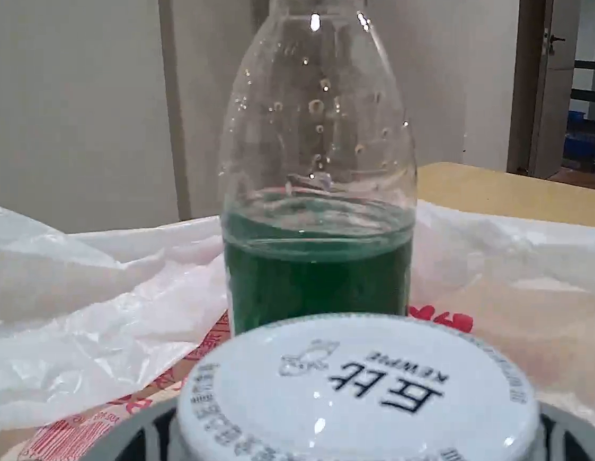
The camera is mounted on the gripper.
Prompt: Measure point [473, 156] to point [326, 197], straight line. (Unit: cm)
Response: Roughly 325.9cm.

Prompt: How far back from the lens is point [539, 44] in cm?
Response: Roughly 347.3cm.

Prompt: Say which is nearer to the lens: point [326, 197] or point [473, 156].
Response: Point [326, 197].

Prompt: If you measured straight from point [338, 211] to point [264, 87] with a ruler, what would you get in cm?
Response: Roughly 4.0cm.

